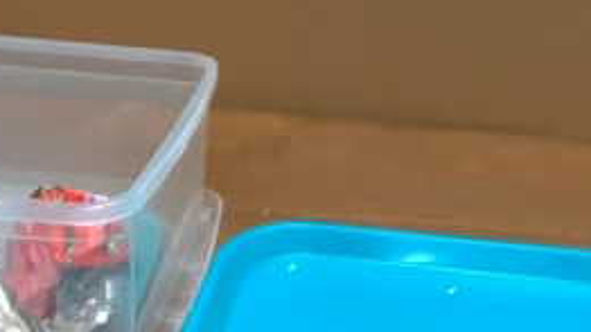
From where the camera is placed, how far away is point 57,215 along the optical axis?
0.263m

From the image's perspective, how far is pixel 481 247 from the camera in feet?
1.370

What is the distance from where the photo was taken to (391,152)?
567 mm

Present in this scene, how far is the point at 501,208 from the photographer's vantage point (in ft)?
1.618

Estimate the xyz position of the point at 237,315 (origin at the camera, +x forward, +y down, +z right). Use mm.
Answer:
(377, 77, -29)

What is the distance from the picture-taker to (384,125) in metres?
0.612

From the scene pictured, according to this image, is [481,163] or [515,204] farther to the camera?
[481,163]

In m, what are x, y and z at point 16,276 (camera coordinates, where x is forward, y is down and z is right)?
(0.288, 0.043, -0.106)

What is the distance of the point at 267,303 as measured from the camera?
385 millimetres

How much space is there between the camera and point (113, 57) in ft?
1.360

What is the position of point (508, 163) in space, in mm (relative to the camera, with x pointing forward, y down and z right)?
(556, -2, 165)

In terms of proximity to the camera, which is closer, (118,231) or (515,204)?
(118,231)

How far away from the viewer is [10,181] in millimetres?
463

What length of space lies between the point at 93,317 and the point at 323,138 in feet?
1.032

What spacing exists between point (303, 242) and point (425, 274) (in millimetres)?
73

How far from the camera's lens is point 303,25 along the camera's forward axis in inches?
23.28

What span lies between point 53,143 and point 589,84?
1.341 ft

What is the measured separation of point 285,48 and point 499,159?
0.192m

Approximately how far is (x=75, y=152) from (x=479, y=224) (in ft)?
0.837

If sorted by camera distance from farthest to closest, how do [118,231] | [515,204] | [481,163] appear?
[481,163] > [515,204] > [118,231]

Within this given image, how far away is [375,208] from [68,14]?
0.990ft

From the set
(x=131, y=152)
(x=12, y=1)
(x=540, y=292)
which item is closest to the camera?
(x=540, y=292)

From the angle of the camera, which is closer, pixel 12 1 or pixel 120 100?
pixel 120 100
